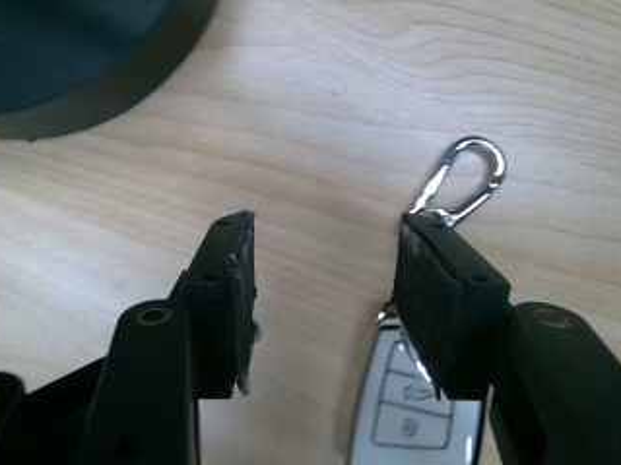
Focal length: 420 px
1. Judging from the image, how far is the white car key fob located at <406, 411> from the spot at pixel <330, 340>?
A) 6.0 cm B) 3.4 cm
B) 3.4 cm
2. depth of the white car key fob located at <406, 411>
A) 27.4 cm B) 13.3 cm
B) 13.3 cm
3. The spot at pixel <160, 233> — depth?
A) 14.8 cm B) 8.4 cm
A) 14.8 cm
4. Determine the distance from the silver carabiner located at <466, 179> to the spot at pixel <544, 217>.
A) 1.6 cm B) 6.0 cm C) 3.1 cm D) 0.9 cm
C) 3.1 cm
5. How far is the silver carabiner located at <466, 179> from me, looking through this camera?
A) 6.5 cm B) 15.2 cm C) 9.9 cm
B) 15.2 cm
